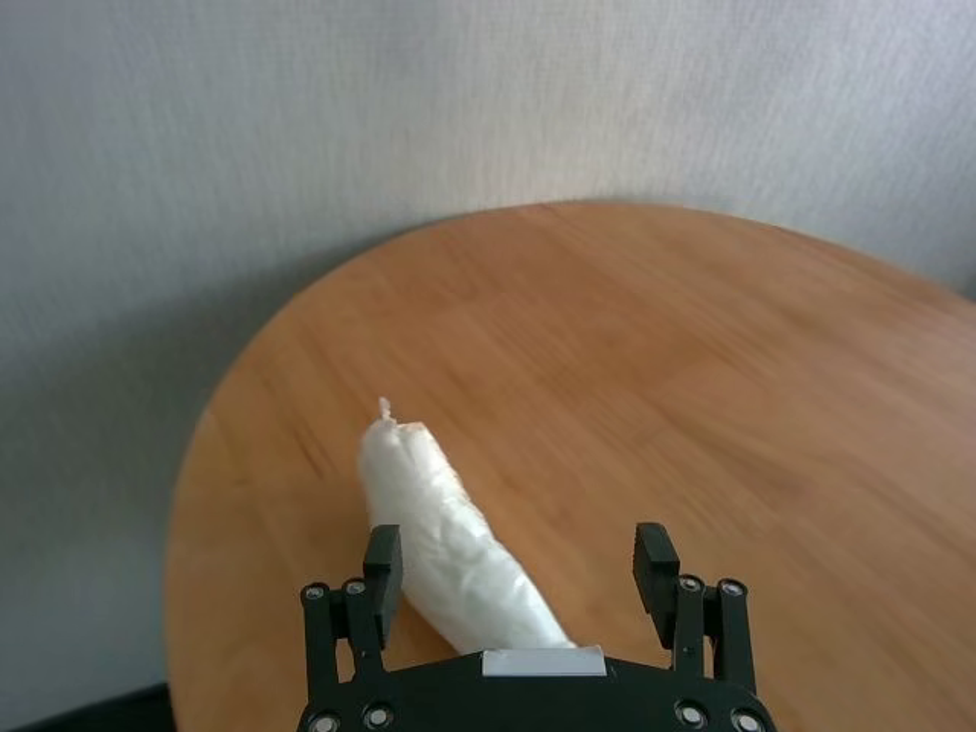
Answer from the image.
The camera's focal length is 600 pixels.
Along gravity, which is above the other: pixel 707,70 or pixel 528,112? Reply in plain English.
It's pixel 707,70.

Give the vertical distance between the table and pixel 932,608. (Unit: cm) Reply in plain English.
It's 0.0 cm up.

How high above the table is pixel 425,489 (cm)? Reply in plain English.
It's 5.1 cm up.

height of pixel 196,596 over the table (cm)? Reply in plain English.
Its height is 0.0 cm.

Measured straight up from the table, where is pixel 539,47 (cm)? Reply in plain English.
Its height is 13.5 cm.

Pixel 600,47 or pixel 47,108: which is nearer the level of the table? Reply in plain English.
It's pixel 47,108.

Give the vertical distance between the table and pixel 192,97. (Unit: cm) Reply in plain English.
Its height is 11.4 cm.

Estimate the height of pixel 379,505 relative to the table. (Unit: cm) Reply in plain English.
It's 4.0 cm up.

